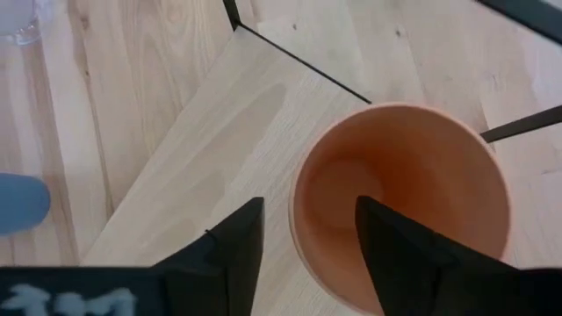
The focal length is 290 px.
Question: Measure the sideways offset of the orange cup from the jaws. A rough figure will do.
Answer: Roughly 2 in to the right.

